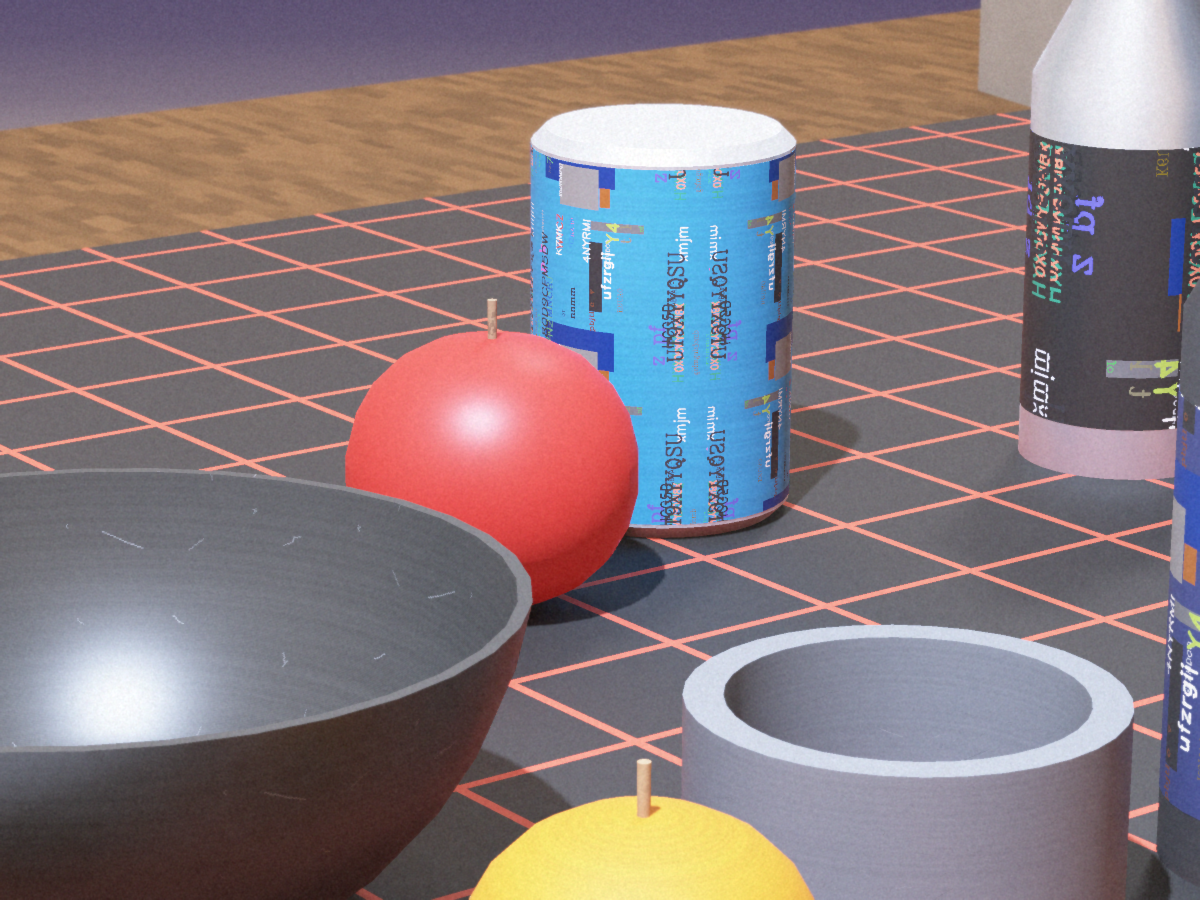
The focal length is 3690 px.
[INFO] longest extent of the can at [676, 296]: 12.5 centimetres
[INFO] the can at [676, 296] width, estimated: 7.3 centimetres
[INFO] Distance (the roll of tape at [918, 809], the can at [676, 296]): 31.0 centimetres
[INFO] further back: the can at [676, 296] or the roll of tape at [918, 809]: The can
